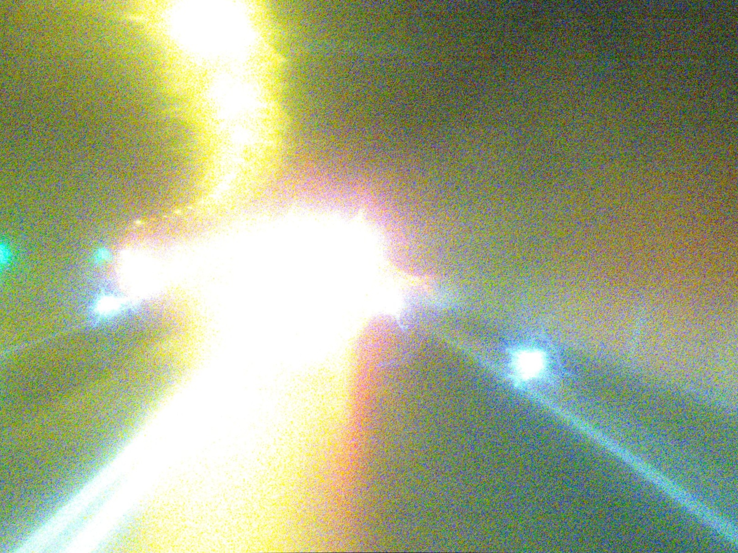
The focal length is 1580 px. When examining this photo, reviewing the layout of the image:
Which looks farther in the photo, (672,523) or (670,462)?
(670,462)

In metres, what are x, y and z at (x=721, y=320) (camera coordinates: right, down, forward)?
(3.45, 0.43, 15.47)

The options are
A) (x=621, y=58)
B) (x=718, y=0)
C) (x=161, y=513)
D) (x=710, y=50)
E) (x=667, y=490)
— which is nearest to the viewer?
(x=161, y=513)

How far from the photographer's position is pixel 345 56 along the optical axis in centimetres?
2849

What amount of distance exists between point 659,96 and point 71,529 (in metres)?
10.9

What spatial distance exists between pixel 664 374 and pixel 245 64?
14694mm

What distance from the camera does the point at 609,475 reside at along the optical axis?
11170 millimetres

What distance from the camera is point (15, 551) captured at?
7.86 m

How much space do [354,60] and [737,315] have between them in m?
14.9

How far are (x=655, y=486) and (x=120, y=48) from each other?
19777 mm

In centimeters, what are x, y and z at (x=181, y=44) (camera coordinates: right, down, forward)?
(-336, -416, 2844)

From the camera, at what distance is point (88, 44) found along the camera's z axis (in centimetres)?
2809

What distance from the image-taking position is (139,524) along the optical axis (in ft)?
31.0

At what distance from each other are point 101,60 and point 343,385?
24.8 feet

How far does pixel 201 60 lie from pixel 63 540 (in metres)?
21.3

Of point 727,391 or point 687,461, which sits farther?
point 727,391

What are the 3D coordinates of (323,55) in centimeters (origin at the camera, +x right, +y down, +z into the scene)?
(-82, -397, 2846)

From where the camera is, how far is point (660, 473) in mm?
11071

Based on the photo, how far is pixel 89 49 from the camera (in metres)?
28.2

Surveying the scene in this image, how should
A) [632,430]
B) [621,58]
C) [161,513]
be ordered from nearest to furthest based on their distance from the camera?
1. [161,513]
2. [632,430]
3. [621,58]

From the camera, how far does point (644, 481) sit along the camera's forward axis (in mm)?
10641

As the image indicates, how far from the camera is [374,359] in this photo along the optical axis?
3041cm

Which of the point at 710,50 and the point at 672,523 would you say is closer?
the point at 672,523
